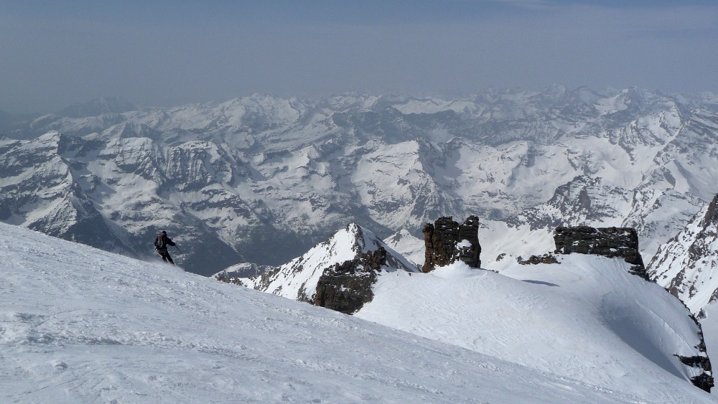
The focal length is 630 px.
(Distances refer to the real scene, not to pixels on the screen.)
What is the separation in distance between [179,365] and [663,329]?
3729cm

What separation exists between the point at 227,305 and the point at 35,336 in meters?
8.71

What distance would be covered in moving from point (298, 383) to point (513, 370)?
10.1 metres

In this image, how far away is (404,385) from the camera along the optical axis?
47.5 feet

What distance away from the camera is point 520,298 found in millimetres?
36688

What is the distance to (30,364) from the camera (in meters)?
10.3

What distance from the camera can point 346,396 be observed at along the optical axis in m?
12.2

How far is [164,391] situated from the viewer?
34.0ft

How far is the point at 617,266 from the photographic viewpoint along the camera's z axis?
48.6 m

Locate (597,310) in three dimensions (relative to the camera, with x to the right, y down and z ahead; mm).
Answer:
(14515, 6592, 38562)

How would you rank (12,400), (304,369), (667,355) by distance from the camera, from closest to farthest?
(12,400) → (304,369) → (667,355)

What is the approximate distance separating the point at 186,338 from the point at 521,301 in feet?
84.0

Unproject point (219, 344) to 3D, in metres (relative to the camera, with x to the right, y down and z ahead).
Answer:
(-3.24, 3.31, 14.70)

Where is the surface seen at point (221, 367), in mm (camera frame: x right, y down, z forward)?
(-2703, 3261, 12469)

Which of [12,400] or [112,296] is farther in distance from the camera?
[112,296]

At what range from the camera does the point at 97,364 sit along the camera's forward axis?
11000 millimetres

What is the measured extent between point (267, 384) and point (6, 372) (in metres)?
4.34

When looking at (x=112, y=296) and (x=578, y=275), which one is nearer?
(x=112, y=296)

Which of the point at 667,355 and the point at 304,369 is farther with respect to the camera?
the point at 667,355

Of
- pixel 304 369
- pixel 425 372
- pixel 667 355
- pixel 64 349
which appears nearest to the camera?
pixel 64 349

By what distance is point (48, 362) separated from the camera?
10578mm

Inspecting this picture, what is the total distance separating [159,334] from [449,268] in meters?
30.0

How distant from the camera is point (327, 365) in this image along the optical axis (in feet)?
48.4
